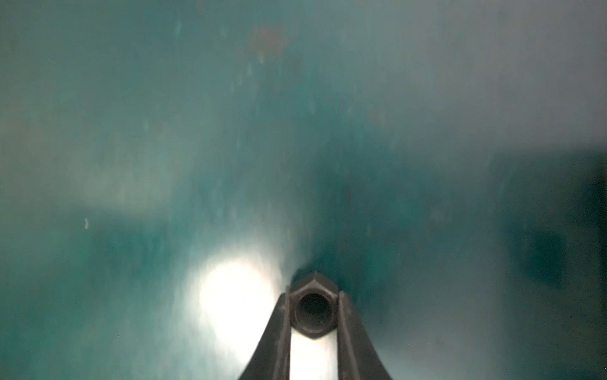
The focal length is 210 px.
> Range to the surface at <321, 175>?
0.099 m
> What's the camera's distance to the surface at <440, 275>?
0.096 m
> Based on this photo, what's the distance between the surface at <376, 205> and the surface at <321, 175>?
0.028 m
